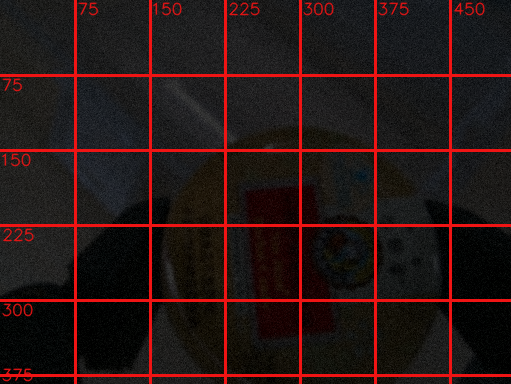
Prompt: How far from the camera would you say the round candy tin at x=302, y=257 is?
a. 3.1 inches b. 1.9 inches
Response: a. 3.1 inches

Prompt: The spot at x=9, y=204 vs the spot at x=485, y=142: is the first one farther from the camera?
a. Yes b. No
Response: a. Yes

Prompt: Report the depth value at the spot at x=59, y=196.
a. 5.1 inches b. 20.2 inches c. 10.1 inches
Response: c. 10.1 inches

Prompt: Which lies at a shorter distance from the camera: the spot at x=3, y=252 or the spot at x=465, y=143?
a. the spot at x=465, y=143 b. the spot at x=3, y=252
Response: a. the spot at x=465, y=143

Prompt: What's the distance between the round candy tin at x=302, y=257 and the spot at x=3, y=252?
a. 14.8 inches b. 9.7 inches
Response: b. 9.7 inches

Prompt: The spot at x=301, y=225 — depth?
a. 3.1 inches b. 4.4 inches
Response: a. 3.1 inches

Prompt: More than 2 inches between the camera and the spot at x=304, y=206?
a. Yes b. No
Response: a. Yes

